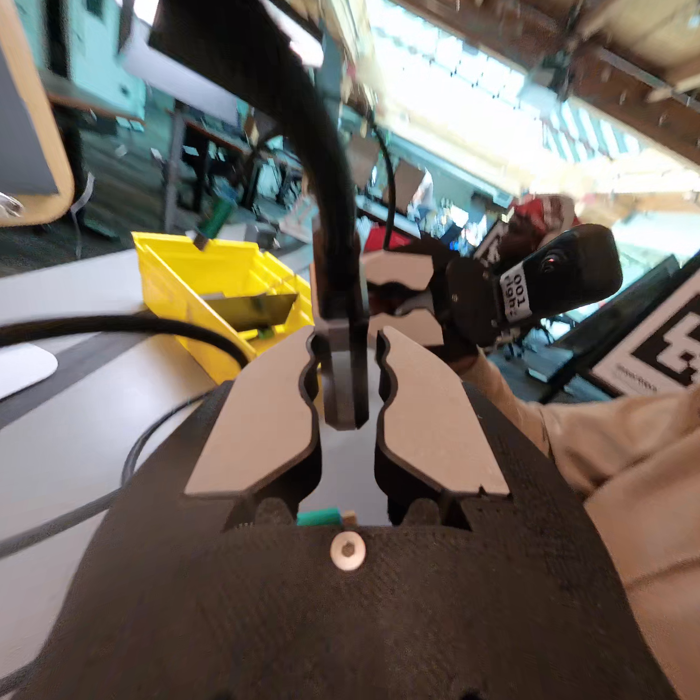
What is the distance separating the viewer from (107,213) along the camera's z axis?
2209mm

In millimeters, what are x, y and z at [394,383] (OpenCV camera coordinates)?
(14, 11, 94)

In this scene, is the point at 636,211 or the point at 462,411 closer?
the point at 462,411

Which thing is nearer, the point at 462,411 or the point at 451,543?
the point at 451,543

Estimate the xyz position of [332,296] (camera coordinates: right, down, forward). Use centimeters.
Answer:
(-0.6, -1.9, 10.4)

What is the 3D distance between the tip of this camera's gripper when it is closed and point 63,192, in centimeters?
34.1

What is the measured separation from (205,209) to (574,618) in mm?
3893

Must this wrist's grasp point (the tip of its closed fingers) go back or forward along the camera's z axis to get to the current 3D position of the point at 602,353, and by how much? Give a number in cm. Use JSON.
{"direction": "forward", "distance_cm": 49.7}

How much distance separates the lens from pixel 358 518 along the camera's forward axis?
320 millimetres

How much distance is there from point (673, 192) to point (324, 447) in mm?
7085

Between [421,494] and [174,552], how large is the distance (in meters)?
0.05

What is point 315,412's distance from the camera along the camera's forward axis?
0.268 ft

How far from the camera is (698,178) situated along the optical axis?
13.646 ft

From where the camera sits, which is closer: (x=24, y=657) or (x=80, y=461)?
(x=24, y=657)

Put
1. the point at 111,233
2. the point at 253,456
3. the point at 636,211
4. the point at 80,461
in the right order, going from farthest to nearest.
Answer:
1. the point at 636,211
2. the point at 111,233
3. the point at 80,461
4. the point at 253,456

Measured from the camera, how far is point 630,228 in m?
5.00

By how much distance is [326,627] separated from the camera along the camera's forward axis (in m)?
0.04

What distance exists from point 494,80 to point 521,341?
13.548 ft

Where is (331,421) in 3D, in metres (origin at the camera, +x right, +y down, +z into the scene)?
(-0.008, 0.031, 0.127)

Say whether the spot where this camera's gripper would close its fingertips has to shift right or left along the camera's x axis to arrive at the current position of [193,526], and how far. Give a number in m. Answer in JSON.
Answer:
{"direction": "left", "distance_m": 0.030}

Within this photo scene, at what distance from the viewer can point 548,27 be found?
141.91 inches

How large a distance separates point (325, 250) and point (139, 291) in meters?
0.52

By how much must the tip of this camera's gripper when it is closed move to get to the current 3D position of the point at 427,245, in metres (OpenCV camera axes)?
(0.059, -0.071, 0.080)

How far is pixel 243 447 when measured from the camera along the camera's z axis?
0.07 m

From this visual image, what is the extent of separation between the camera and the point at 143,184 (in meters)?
3.05

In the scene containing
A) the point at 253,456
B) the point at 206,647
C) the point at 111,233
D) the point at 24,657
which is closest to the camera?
the point at 206,647

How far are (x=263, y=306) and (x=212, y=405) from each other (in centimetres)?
41.8
